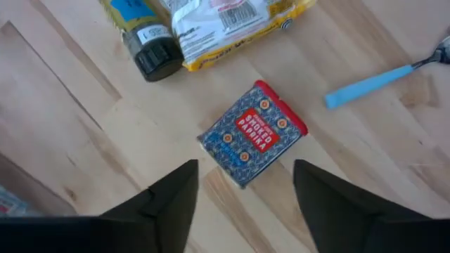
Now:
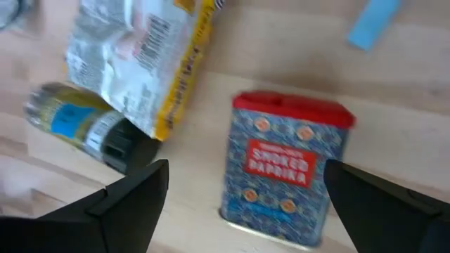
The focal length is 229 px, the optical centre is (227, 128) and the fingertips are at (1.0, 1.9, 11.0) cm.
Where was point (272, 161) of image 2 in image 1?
[253, 127]
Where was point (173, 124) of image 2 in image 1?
[201, 67]
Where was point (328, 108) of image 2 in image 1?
[300, 119]
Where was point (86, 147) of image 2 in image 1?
[130, 35]
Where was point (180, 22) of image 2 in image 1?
[262, 19]
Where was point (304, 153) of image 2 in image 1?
[273, 133]
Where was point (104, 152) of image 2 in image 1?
[144, 49]
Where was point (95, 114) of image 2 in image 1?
[155, 20]
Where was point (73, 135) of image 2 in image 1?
[127, 20]
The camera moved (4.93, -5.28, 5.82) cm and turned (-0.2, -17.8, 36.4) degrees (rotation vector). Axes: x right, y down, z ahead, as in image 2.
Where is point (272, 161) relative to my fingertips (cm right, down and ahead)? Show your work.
In image 1: (253, 127)
Lens distortion: small
Corrected for the turn = (253, 127) rotated by (0.2, 17.8, -36.4) degrees = (318, 86)
Disparity in y = 86 - 161 = -75 px
Pixels from centre = 86 - 128 = -42 px
Depth = (focal length × move down - pixels from centre × move ahead) / disparity = (229 × (-5.28) - (-42) × 5.82) / (-75) = (-1209.12 - (-244.44)) / (-75) = -964.68 / (-75) = 12.9 cm
Right of the camera = (x - centre x) × depth / focal length = (272 - 227) × 12.9 / 229 = 2.5 cm
Down from the camera = (y - centre y) × depth / focal length = (161 - 128) × 12.9 / 229 = 1.9 cm
Offset = (right, down, depth) - fingertips = (2.5, 1.9, 12.9) - (1.0, 1.9, 11.0) = (1.5, 0.0, 1.9) cm
Between the fingers? no
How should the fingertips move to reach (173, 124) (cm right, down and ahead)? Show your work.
In image 1: (201, 67)
Lens distortion: small
Corrected for the turn = (201, 67) rotated by (0.2, 17.8, -36.4) degrees = (237, 72)
Disparity in x = 237 - 173 = 64 px
Pixels from centre = 237 - 227 = 10 px
Depth = (focal length × move right - pixels from centre × move ahead) / disparity = (229 × 4.93 - 10 × 5.82) / 64 = (1128.97 - 58.2) / 64 = 1070.77 / 64 = 16.7 cm
Right of the camera = (x - centre x) × depth / focal length = (173 - 227) × 16.7 / 229 = -3.9 cm
Down from the camera = (y - centre y) × depth / focal length = (124 - 128) × 16.7 / 229 = -0.3 cm
Offset = (right, down, depth) - fingertips = (-3.9, -0.3, 16.7) - (1.0, 1.9, 11.0) = (-4.9, -2.2, 5.7) cm
Between the fingers? no
